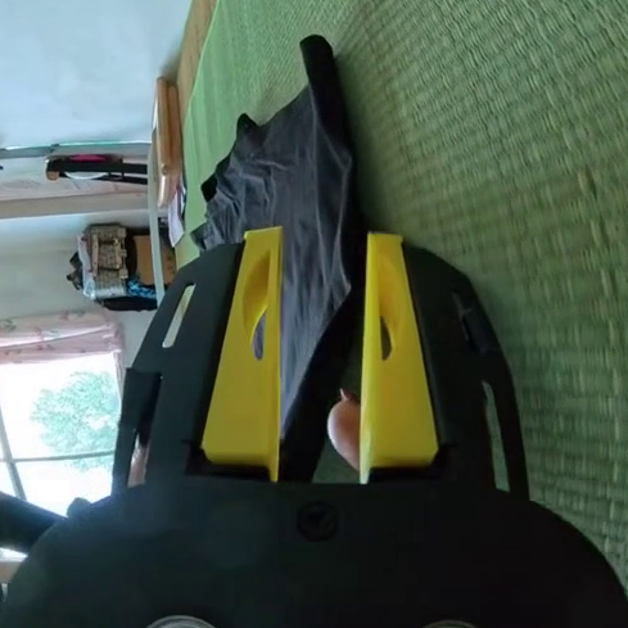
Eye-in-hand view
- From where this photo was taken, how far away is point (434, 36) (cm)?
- approximately 13 cm
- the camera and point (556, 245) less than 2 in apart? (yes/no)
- no
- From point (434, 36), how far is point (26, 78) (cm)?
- approximately 155 cm
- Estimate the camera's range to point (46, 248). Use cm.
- approximately 321 cm
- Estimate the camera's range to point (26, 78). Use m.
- approximately 0.90 m
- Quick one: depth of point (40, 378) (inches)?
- approximately 140 in
